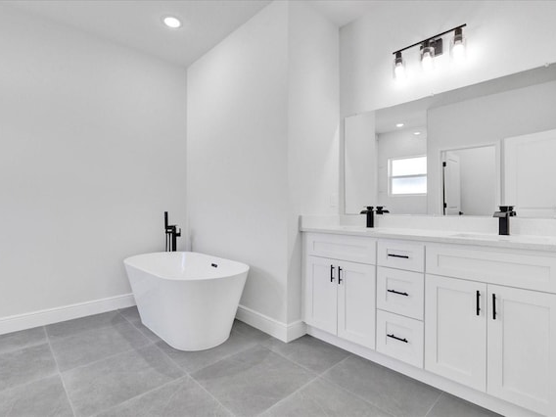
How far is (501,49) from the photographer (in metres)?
2.01

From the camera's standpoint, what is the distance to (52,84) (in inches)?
113

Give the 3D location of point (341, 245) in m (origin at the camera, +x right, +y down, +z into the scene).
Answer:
(0.48, 0.28, 2.32)

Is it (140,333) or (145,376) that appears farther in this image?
(140,333)

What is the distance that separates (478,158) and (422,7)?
1.25 m

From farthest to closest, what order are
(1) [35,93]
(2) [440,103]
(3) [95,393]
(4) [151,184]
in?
(4) [151,184], (1) [35,93], (2) [440,103], (3) [95,393]

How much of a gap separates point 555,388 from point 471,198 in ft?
3.84

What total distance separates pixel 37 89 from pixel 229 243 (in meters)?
2.26

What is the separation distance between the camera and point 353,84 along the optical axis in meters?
2.80

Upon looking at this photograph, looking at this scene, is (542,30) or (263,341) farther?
(263,341)

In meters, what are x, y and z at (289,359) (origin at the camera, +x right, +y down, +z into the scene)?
(0.08, 1.07, 2.16)

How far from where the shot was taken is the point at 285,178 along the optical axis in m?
2.50

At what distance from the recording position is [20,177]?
2698 mm

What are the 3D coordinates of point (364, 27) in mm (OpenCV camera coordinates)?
(772, -1608, 2717)

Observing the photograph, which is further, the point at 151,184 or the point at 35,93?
the point at 151,184

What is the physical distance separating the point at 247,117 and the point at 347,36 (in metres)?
1.20

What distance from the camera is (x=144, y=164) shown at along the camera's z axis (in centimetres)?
347

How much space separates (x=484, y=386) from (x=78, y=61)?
13.5ft

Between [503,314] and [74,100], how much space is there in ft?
12.5

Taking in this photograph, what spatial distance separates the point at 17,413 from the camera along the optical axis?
1578 millimetres

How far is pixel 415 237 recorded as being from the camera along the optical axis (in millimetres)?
1864

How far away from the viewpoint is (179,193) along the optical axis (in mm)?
3760

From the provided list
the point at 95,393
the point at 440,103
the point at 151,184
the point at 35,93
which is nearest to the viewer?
the point at 95,393
